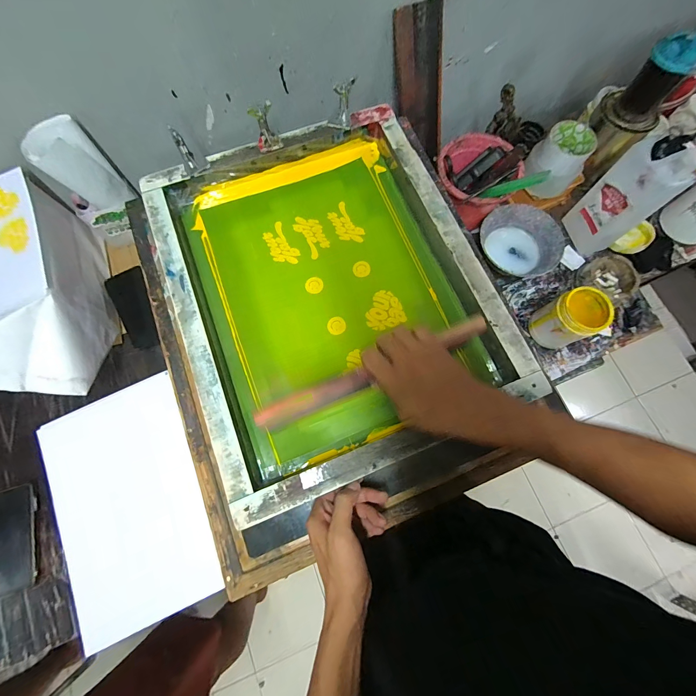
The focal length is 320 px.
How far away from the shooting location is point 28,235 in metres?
0.491

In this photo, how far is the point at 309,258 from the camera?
488 millimetres

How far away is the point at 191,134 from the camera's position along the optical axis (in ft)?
1.870

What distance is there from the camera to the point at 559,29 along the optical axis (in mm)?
740

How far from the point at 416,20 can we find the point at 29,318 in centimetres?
75.6

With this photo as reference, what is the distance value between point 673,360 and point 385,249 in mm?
1673

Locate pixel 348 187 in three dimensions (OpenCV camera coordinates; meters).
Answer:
(0.001, -0.263, 0.524)

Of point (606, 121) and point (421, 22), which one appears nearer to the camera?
point (421, 22)

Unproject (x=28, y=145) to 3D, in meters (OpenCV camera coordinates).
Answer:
(-0.443, -0.281, 0.443)

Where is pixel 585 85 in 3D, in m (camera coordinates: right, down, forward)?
(0.618, -0.683, 0.831)

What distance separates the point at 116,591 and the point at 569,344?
0.895 metres

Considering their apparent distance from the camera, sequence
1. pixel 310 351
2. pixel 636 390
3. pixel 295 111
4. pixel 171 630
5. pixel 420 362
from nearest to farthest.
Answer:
pixel 420 362, pixel 310 351, pixel 295 111, pixel 171 630, pixel 636 390

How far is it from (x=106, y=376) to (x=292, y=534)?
18.85 inches

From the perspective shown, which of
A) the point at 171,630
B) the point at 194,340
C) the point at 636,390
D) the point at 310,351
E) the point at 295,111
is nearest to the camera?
the point at 194,340

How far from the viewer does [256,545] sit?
0.402 meters

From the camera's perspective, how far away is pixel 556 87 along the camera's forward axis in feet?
2.760

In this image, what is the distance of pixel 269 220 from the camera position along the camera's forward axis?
0.502 meters

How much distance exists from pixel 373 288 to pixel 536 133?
0.555 meters

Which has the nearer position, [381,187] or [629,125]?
[381,187]

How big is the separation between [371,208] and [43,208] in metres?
0.541

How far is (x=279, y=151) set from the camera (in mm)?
492

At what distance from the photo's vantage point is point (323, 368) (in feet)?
1.468

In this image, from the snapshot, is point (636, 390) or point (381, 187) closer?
point (381, 187)
